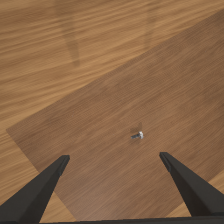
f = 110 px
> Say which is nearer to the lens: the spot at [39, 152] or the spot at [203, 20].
the spot at [39, 152]
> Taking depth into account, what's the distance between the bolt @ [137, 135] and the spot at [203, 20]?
approximately 277 mm
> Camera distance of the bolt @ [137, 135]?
approximately 207 mm
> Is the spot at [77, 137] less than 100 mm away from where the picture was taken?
no
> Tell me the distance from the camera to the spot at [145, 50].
approximately 210 mm
